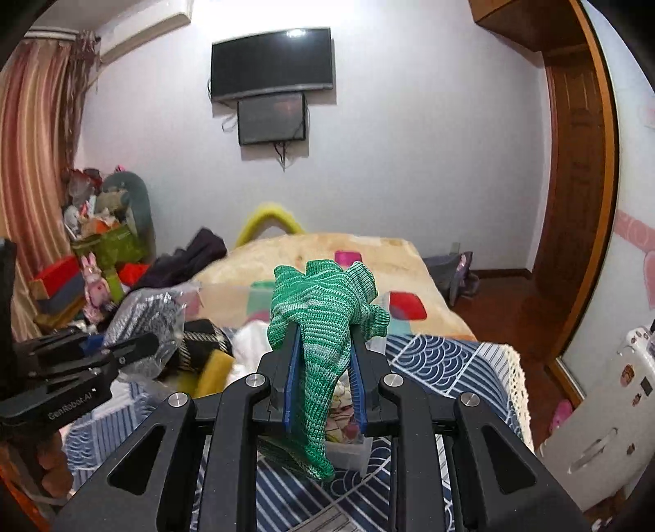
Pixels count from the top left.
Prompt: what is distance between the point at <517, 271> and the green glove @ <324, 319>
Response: 234 cm

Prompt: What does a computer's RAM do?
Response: It temporarily holds the data and programs the computer is currently using.

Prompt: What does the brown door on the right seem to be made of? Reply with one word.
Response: Wood

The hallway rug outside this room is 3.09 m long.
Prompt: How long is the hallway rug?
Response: 3.09 m

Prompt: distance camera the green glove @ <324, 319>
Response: 11 cm

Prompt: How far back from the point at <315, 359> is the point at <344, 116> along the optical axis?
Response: 117 cm

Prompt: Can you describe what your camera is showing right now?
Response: My black gripper is holding up a green knitted item in front of a cluttered table, in a room with a wall-mounted screen, a striped curtain and a brown wooden door.

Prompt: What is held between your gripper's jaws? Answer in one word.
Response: Glove

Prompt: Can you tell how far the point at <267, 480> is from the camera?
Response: 16 cm

